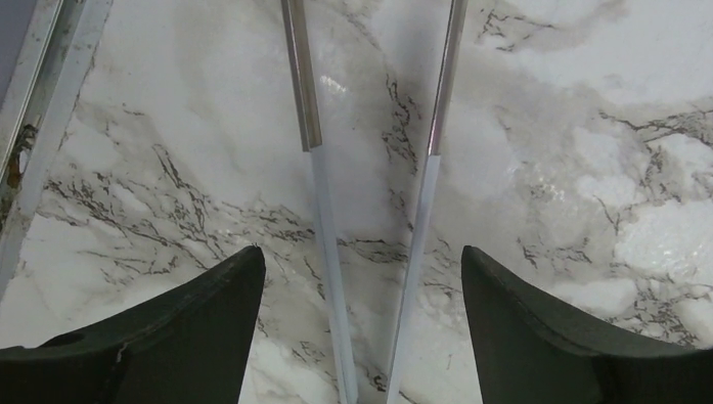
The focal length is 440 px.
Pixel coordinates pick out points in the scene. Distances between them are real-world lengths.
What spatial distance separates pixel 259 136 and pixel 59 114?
0.09 m

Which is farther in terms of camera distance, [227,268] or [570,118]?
[570,118]

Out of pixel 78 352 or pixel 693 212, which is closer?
pixel 78 352

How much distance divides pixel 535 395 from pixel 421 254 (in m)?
0.12

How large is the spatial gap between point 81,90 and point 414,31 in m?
0.14

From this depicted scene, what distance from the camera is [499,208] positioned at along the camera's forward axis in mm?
192

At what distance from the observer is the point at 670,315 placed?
0.652 ft

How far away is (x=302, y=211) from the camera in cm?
19.8

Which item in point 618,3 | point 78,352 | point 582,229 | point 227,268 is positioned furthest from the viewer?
point 582,229

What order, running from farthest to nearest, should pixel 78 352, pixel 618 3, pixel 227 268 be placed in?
pixel 618 3 → pixel 227 268 → pixel 78 352

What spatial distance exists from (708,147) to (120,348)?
8.80 inches

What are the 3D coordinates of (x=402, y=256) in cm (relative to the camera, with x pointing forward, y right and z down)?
(20.0, 2.1, 2.4)

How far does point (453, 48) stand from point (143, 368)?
0.514 ft

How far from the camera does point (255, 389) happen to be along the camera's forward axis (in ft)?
0.72

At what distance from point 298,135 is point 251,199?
0.117 feet

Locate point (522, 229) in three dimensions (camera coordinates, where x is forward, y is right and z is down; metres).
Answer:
(0.194, 0.074, 0.012)

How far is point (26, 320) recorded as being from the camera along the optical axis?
0.22m

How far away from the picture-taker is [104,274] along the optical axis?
21.1 cm

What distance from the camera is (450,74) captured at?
18.1cm

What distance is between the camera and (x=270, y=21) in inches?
7.12

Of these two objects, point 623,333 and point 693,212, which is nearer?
point 623,333

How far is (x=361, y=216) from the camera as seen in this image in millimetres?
197

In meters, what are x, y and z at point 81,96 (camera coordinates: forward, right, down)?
(0.193, -0.116, -0.045)
